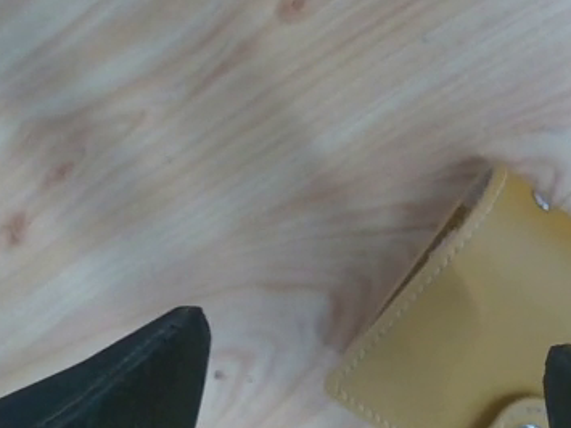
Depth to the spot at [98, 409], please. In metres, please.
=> The camera is 0.108 metres from the spot at [98, 409].
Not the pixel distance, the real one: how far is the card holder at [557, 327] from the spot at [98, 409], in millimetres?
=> That's roughly 119 millimetres.
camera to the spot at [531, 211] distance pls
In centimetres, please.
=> Roughly 17.0 centimetres.
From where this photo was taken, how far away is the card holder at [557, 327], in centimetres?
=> The card holder at [557, 327] sits about 17.4 centimetres away.
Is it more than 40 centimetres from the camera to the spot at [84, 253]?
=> no
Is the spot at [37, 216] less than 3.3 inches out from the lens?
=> no
